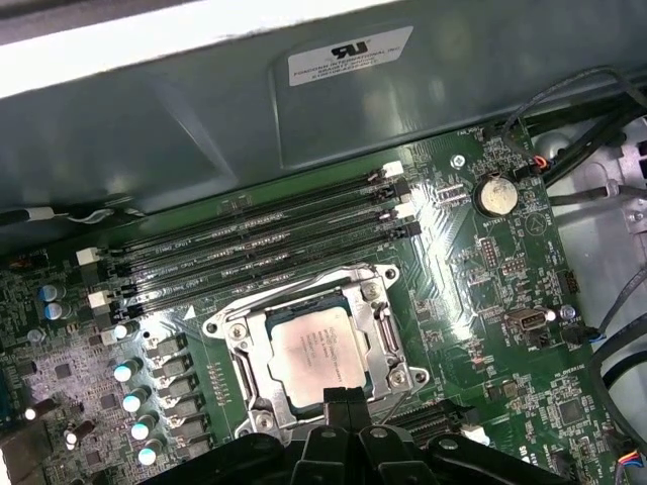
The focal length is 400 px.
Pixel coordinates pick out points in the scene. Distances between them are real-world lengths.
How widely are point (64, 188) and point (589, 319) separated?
0.874 feet

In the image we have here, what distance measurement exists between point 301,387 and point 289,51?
0.156 metres

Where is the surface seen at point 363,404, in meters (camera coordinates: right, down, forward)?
(0.014, 0.054, 0.138)

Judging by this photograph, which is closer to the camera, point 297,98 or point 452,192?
point 297,98

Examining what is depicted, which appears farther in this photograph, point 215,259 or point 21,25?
point 215,259

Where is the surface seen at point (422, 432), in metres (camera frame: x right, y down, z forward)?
(0.051, 0.094, 0.201)

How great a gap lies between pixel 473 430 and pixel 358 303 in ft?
0.268

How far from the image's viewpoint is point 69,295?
0.641ft

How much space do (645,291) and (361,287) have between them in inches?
6.82

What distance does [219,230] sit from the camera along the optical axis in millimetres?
200

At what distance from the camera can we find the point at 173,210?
200mm

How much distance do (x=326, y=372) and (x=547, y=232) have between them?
140 mm

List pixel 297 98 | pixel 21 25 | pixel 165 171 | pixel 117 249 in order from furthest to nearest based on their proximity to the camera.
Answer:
pixel 117 249 → pixel 165 171 → pixel 297 98 → pixel 21 25

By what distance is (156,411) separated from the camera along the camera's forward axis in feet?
0.647

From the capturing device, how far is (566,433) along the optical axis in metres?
0.213

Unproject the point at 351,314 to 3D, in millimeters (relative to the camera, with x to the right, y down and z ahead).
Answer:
(15, 34, 200)

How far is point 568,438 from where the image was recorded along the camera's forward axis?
0.213 meters

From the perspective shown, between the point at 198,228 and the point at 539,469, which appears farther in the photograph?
the point at 198,228

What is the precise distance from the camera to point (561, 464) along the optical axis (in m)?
0.210

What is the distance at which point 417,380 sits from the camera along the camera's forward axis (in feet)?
0.681

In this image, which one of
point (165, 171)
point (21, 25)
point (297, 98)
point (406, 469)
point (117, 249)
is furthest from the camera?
point (117, 249)

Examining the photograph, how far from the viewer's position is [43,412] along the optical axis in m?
0.187

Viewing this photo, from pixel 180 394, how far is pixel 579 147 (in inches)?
9.92
